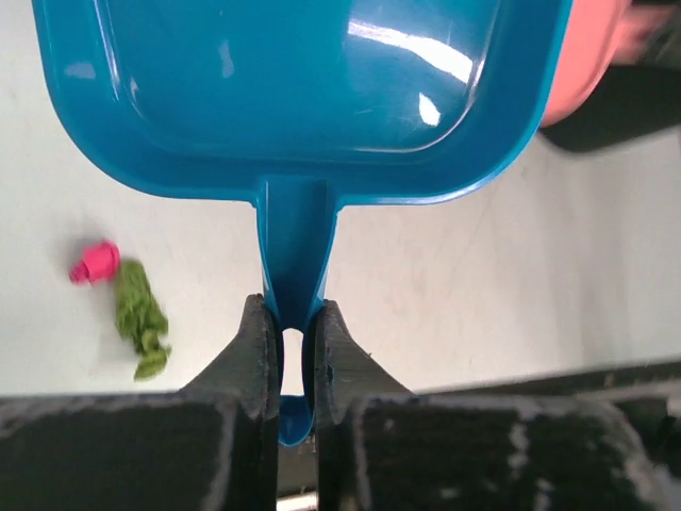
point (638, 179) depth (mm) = 705
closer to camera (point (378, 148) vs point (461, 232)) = point (378, 148)
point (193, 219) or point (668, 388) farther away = point (668, 388)
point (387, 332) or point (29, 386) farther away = point (387, 332)
